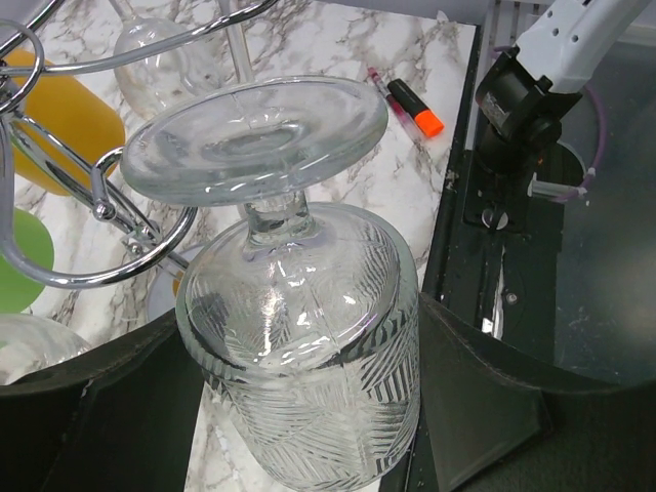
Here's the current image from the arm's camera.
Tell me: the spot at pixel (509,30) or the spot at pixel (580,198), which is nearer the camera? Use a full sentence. Looking at the spot at pixel (509,30) and the spot at pixel (580,198), what sits nearer the lens is the spot at pixel (580,198).
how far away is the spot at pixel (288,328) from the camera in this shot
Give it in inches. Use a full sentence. The spot at pixel (288,328) appears at a camera distance of 3.6 inches.
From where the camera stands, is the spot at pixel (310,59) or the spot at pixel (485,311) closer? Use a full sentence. Checking the spot at pixel (310,59) against the spot at pixel (485,311), the one with less depth is the spot at pixel (485,311).
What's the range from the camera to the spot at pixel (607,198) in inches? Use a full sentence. The distance between the lens and the spot at pixel (607,198) is 19.1 inches.
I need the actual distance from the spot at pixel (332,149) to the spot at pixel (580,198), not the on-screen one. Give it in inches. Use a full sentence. The direct distance between the spot at pixel (332,149) and the spot at pixel (580,198) works out to 20.2 inches.
